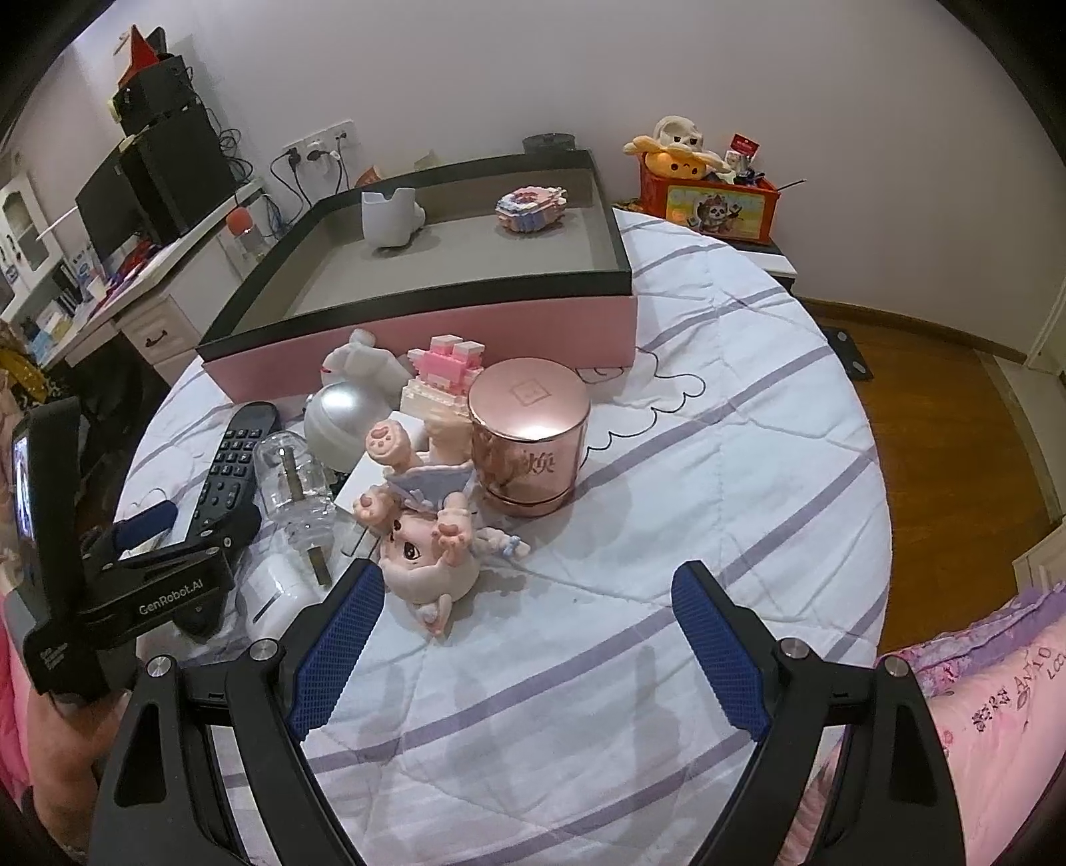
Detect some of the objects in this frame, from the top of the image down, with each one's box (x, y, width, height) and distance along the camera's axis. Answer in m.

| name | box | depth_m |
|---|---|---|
| orange plush toy | [624, 115, 108, 65] | 0.644 |
| pink cardboard box | [198, 151, 438, 251] | 0.180 |
| red toy box | [639, 157, 141, 87] | 0.765 |
| clear plastic bottle | [226, 207, 44, 56] | 0.756 |
| white toy figurine | [321, 328, 91, 80] | 0.185 |
| pink building block toy | [400, 334, 85, 87] | 0.176 |
| rose gold metallic jar | [469, 358, 121, 159] | 0.144 |
| clear plastic bottle | [254, 431, 81, 155] | 0.177 |
| pink doll figurine | [356, 487, 174, 150] | 0.140 |

